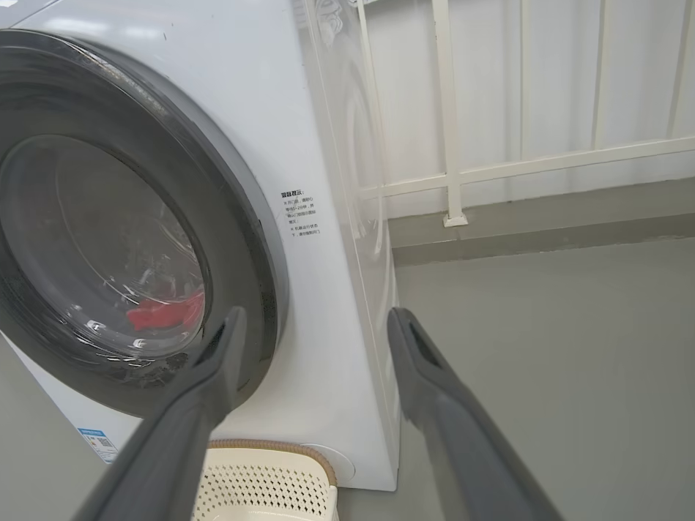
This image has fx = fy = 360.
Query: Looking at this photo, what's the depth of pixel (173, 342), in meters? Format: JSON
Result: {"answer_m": 0.473}
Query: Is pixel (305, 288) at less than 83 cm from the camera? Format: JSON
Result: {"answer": true}
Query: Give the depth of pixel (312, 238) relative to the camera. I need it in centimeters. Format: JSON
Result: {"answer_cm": 34.6}
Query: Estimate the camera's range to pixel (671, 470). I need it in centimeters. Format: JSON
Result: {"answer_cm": 52.0}
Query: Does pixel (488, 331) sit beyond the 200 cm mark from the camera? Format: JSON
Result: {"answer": false}
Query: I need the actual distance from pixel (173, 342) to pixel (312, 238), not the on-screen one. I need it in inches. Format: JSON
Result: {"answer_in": 10.9}
